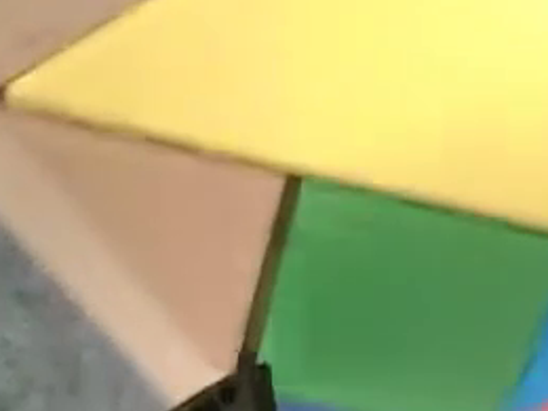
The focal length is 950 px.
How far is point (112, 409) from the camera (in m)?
0.150
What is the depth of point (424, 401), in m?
0.137
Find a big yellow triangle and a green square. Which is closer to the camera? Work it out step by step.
Big yellow triangle: pixel (435, 34), depth: about 10.6 cm
Green square: pixel (407, 308), depth: about 12.6 cm
Compare the depths: 10.6 < 12.6
Answer: big yellow triangle
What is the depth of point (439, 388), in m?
0.135
